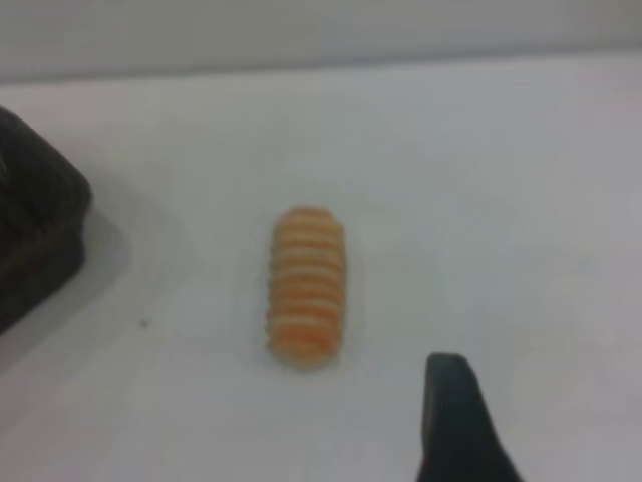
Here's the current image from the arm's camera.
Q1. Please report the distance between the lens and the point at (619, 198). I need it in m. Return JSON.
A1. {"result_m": 0.544}

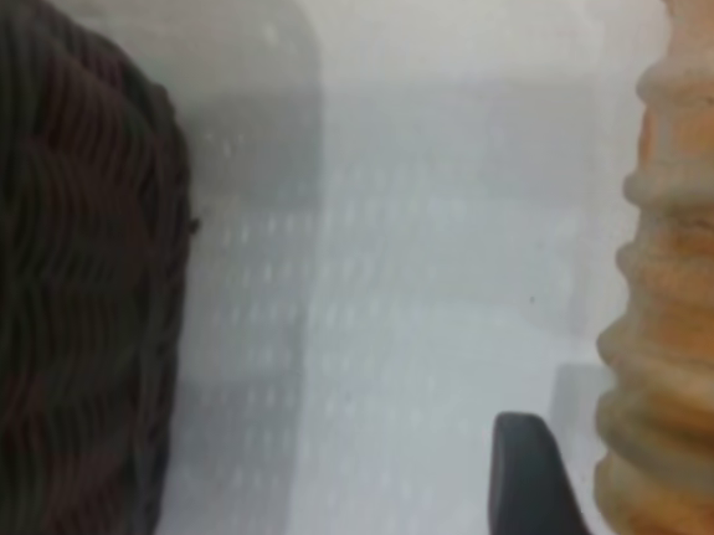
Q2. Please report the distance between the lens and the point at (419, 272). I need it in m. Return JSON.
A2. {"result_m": 0.179}

